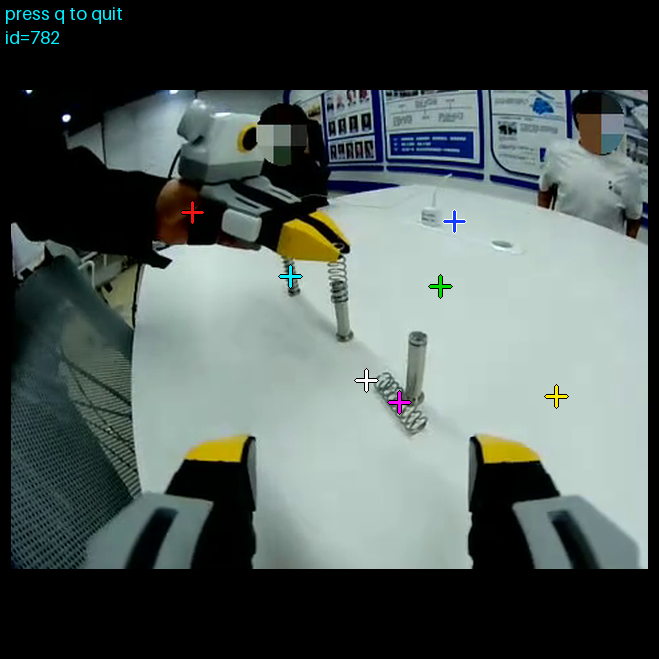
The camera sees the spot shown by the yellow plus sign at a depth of 163 mm.
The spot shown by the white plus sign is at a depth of 220 mm.
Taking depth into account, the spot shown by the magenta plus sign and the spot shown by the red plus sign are 243 mm apart.
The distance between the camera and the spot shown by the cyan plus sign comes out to 339 mm.
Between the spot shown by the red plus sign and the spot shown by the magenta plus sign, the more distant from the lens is the spot shown by the red plus sign.
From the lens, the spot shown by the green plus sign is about 325 mm away.
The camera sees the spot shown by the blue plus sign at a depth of 571 mm.
